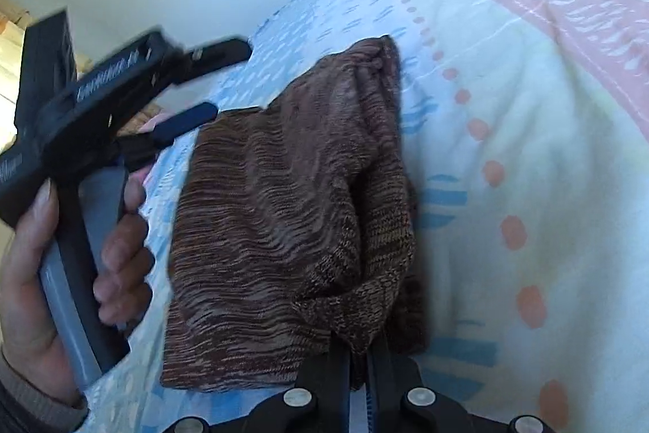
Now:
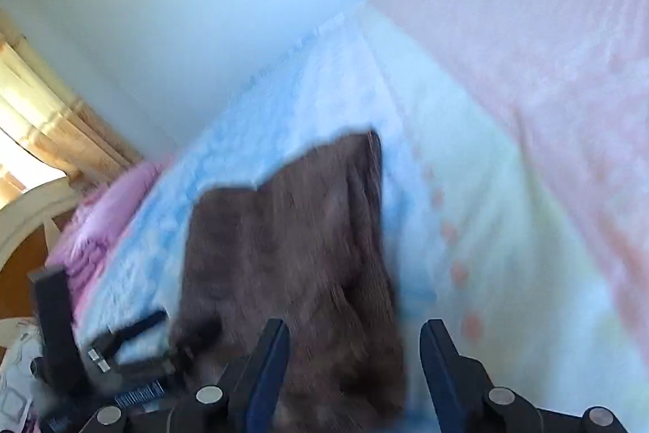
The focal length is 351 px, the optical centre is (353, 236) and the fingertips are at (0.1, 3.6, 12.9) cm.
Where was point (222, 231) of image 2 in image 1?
[228, 151]
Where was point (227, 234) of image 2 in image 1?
[234, 154]
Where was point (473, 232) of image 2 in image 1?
[507, 126]
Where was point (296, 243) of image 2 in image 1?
[303, 147]
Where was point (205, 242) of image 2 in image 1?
[210, 163]
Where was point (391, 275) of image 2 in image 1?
[412, 172]
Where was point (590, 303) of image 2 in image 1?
out of view
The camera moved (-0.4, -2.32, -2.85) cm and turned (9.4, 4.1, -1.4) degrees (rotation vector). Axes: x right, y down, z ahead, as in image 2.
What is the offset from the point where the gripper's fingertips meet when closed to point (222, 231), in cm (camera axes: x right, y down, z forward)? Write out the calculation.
Match in image 1: (228, 151)
Lens distortion: too large to triangulate
Estimated depth: about 30.2 cm
Right of the camera: about -11.8 cm
Down from the camera: about -0.4 cm
Offset = (right, down, depth) - fingertips = (-11.8, -0.4, 30.2) - (0.1, 3.6, 12.9) = (-11.9, -4.0, 17.3) cm
Between the fingers? no
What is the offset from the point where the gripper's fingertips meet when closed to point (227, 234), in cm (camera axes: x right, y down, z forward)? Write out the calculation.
Match in image 1: (234, 154)
Lens distortion: too large to triangulate
Estimated depth: about 30.0 cm
Right of the camera: about -11.2 cm
Down from the camera: about -0.1 cm
Offset = (right, down, depth) - fingertips = (-11.2, -0.1, 30.0) - (0.1, 3.6, 12.9) = (-11.3, -3.7, 17.1) cm
Between the fingers? no
